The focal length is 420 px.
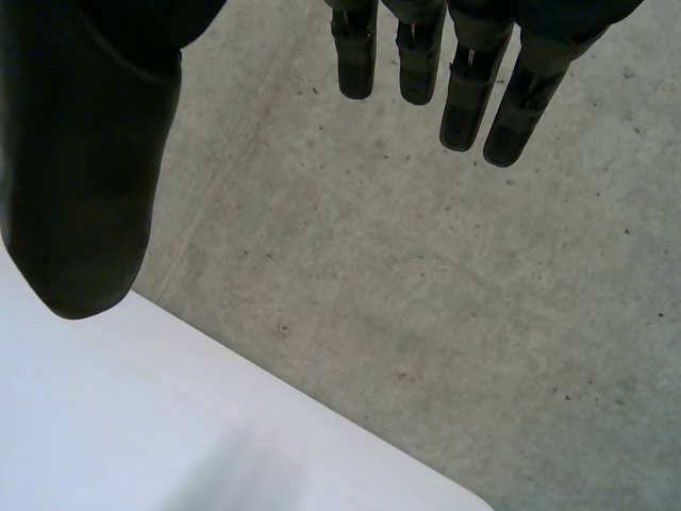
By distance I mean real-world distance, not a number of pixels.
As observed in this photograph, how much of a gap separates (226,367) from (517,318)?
0.447 metres

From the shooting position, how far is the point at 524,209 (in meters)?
0.617

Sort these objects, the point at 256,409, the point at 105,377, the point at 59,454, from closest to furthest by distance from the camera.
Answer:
1. the point at 59,454
2. the point at 105,377
3. the point at 256,409

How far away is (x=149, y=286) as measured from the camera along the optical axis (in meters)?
0.700

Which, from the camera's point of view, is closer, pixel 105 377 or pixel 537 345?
pixel 105 377

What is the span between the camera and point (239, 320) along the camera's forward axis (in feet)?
2.253

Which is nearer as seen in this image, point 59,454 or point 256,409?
point 59,454

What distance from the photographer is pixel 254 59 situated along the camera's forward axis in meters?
0.642

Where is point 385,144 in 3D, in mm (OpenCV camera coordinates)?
(74, -162, 632)

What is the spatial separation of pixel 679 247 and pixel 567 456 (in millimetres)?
354

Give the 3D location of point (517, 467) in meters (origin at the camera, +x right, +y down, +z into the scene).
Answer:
(0.285, 0.341, 0.656)

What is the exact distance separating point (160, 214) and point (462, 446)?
614 mm

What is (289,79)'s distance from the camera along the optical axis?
639 millimetres

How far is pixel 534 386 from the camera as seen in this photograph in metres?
0.641

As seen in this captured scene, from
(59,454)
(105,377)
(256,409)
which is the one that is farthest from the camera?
(256,409)

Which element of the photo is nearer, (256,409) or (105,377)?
(105,377)

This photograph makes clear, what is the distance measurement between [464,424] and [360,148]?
46.1 cm

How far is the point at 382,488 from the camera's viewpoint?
0.548m

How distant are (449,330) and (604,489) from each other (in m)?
0.344

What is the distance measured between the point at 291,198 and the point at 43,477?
0.450 metres

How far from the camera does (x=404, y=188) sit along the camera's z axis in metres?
0.635

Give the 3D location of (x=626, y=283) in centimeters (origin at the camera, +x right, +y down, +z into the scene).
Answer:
(42.5, 4.7, 61.0)

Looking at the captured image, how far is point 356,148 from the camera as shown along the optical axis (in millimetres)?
637
